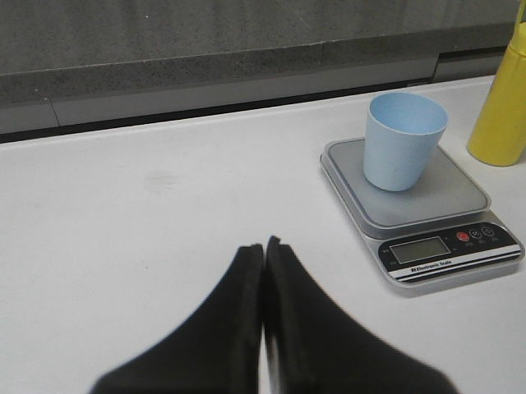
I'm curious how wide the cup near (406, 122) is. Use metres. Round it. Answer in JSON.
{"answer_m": 0.06}
